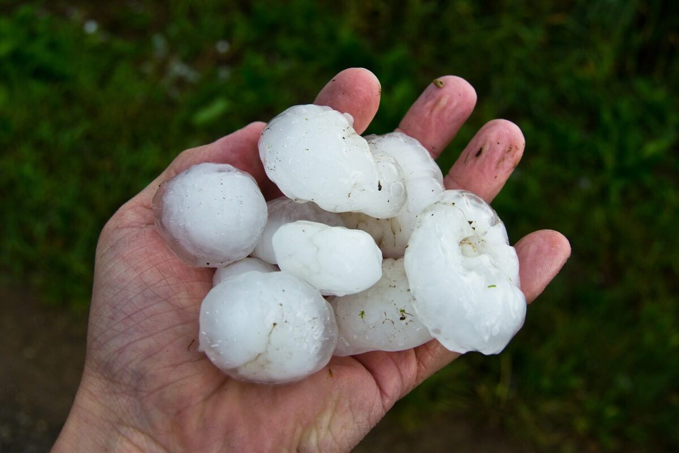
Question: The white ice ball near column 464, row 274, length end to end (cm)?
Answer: close to 6.0 cm

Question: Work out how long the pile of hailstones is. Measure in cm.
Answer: It comes to about 13.4 cm.

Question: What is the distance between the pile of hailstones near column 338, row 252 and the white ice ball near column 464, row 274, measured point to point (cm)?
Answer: I get 4.6 cm.

